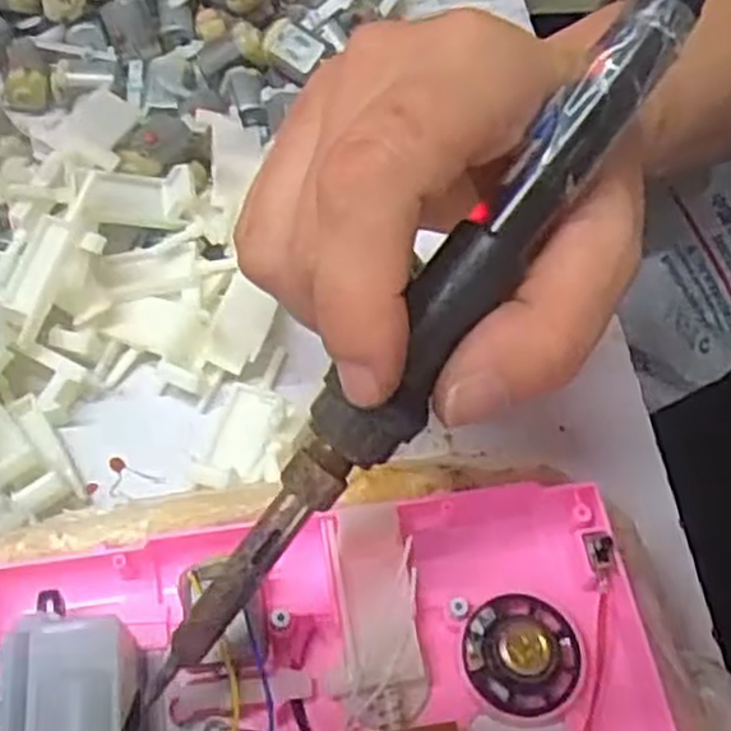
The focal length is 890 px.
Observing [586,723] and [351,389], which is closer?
[351,389]

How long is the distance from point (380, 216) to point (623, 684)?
13.8 cm

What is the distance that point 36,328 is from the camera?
0.28m

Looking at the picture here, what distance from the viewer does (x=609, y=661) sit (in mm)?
225

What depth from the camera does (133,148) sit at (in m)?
0.30

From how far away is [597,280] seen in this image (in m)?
0.18

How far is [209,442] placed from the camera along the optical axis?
289mm

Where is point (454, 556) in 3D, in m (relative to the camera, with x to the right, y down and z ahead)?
(0.024, 0.051, 0.243)

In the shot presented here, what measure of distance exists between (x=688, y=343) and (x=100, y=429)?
800 millimetres

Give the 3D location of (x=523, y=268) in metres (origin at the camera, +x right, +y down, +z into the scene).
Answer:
(0.033, -0.020, 0.185)

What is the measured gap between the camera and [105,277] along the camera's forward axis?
30.3cm

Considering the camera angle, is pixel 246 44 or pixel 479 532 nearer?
pixel 479 532

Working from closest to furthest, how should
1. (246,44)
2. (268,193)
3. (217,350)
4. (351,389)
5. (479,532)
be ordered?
(351,389) < (268,193) < (479,532) < (217,350) < (246,44)

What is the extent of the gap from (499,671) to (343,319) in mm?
108

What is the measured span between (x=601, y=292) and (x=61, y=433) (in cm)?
18.4

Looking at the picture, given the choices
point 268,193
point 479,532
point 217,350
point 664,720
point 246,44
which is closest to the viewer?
point 268,193

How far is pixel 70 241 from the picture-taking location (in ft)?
0.91

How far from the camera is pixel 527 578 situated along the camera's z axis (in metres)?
0.24

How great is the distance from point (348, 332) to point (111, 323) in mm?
155

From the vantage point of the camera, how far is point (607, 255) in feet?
0.61

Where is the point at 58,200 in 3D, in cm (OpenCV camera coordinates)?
(-10.3, -5.5, 29.0)

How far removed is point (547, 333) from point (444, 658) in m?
0.10

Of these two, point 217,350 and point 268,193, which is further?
point 217,350
